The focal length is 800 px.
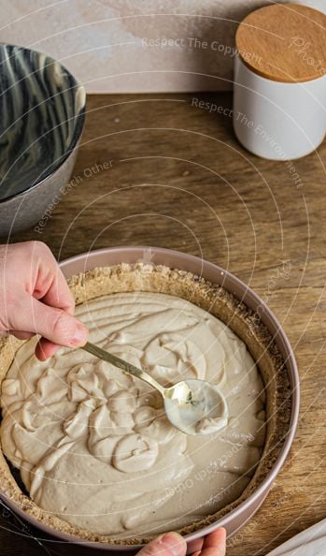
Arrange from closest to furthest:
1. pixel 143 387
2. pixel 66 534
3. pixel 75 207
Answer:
1. pixel 66 534
2. pixel 143 387
3. pixel 75 207

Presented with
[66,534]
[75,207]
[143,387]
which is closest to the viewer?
[66,534]

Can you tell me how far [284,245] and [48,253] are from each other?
338mm

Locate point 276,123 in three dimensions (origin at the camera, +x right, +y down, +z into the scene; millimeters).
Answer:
(143, -196, 1032)

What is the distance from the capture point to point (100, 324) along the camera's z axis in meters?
0.92

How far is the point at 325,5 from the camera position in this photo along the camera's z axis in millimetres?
1086

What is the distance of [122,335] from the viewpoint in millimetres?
906

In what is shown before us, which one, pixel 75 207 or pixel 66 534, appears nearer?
pixel 66 534

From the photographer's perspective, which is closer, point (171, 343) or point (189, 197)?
point (171, 343)

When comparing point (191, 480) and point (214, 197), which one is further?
point (214, 197)

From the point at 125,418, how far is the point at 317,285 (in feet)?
1.00

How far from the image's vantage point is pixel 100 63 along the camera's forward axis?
116 centimetres

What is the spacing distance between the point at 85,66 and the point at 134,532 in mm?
676

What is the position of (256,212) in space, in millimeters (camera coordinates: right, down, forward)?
(122, -85, 1056)

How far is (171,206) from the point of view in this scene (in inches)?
41.8

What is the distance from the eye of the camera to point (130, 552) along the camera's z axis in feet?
2.41

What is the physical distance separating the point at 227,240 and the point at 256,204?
70 millimetres

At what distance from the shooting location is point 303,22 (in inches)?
40.9

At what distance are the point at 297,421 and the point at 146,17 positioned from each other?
59cm

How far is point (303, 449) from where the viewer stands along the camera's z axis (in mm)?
875

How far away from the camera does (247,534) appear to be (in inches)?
32.5

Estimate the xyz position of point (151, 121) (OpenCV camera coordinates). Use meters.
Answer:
(-0.02, -0.22, 1.15)

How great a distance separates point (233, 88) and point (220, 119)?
2.0 inches
